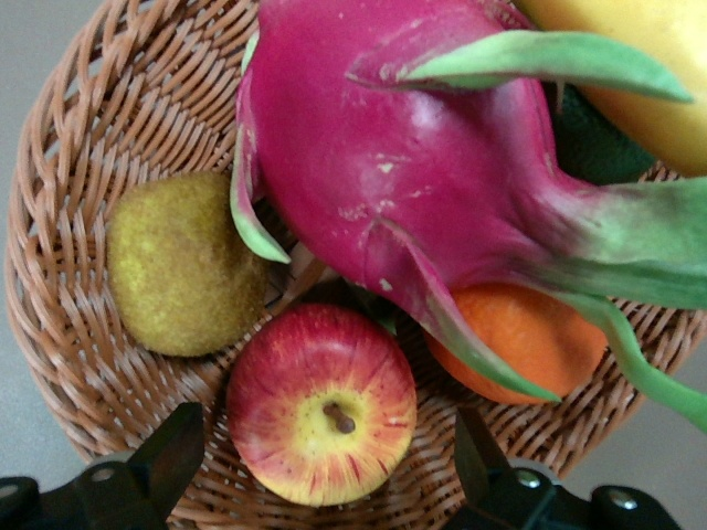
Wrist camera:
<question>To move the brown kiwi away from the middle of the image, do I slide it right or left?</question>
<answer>Left.</answer>
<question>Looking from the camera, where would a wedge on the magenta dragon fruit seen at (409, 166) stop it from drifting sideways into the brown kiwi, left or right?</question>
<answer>Left.</answer>
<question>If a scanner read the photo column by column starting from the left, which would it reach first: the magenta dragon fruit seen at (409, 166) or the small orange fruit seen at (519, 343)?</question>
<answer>The magenta dragon fruit.</answer>
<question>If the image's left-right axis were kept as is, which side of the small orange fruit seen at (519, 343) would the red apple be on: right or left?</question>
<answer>Left.</answer>
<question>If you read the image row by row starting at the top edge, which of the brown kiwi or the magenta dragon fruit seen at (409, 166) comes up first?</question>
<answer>The magenta dragon fruit.</answer>
